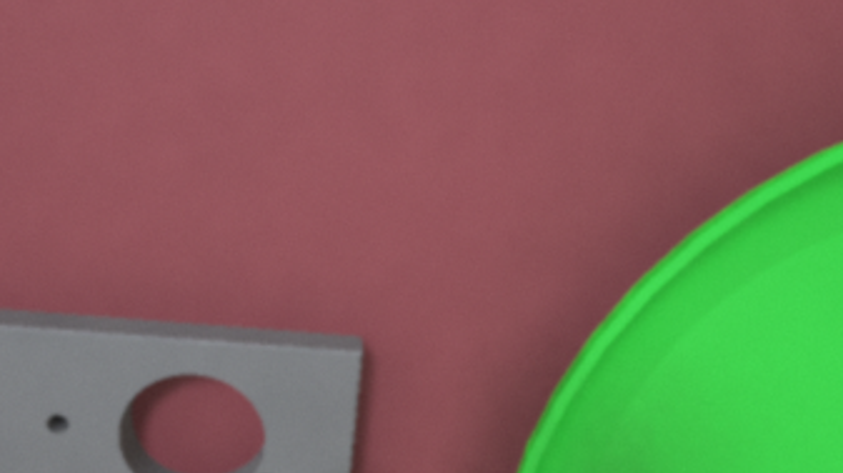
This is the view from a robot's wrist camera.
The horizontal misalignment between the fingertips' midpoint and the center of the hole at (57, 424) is 57 mm.
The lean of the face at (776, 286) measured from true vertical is 90 degrees.
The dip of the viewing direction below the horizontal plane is 75 degrees.
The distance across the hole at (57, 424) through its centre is 4 mm.
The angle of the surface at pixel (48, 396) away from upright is 90 degrees.
